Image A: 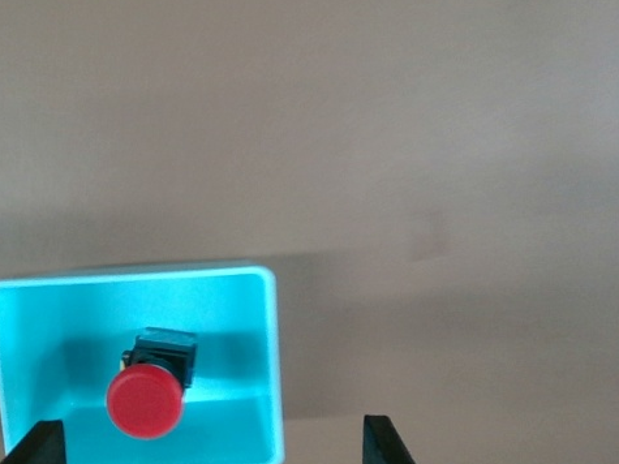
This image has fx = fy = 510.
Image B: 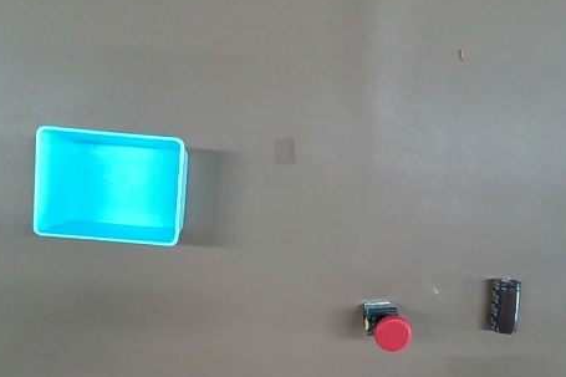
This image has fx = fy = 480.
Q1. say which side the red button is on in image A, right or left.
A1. left

